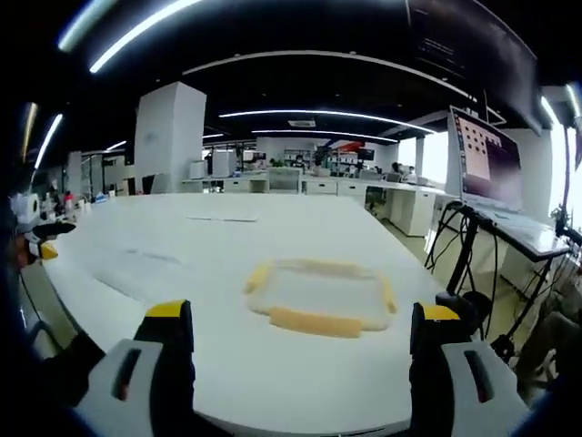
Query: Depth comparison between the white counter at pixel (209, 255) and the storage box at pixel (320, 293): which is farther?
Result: the white counter
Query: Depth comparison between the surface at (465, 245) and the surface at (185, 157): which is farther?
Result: the surface at (185, 157)
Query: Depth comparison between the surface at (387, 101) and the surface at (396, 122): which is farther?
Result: the surface at (396, 122)
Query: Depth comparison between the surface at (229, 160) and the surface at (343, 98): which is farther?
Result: the surface at (343, 98)
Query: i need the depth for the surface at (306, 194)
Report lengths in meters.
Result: 2.48 m
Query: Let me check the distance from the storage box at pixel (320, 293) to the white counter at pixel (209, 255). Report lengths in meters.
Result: 0.26 m
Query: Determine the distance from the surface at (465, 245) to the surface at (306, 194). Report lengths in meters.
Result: 2.14 m
